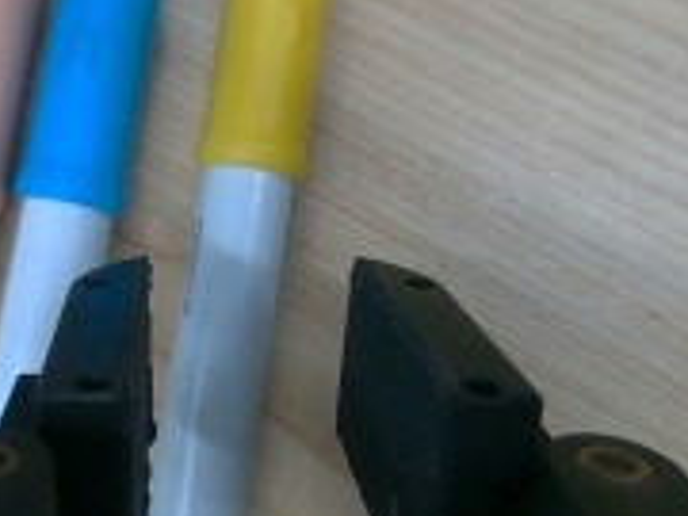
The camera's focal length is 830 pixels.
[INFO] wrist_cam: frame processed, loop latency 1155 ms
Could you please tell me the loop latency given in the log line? 1155 ms
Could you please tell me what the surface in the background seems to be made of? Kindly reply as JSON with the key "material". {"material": "wood"}
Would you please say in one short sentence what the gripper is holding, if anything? The gripper isn't holding anything; its jaws are open on either side of a pen with a yellow cap.
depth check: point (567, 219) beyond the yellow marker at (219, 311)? Yes
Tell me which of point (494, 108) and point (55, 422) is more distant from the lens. Point (494, 108)
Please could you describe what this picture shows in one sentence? Two black gripper jaws are open around a white-bodied pen with a yellow cap, next to a similar one with a blue cap, on a light surface with a wood grain.
